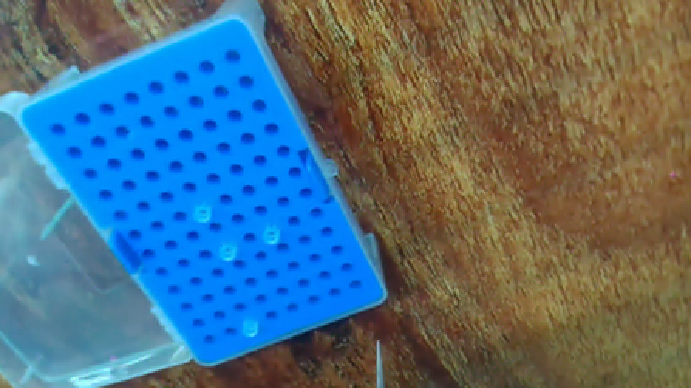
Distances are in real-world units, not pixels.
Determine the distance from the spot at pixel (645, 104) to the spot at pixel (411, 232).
About 106mm.
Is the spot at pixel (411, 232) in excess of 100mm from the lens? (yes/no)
yes
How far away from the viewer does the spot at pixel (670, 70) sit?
It's roughly 261mm from the lens.
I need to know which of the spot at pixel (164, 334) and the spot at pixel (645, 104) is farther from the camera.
It would be the spot at pixel (164, 334).
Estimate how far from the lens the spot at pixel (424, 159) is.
Depth: 278mm.
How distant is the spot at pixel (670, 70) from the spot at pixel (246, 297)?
Somewhere around 183mm.
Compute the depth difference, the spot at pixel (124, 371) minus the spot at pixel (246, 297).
My estimate is 42mm.
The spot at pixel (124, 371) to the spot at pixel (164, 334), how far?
About 24mm, straight-line.
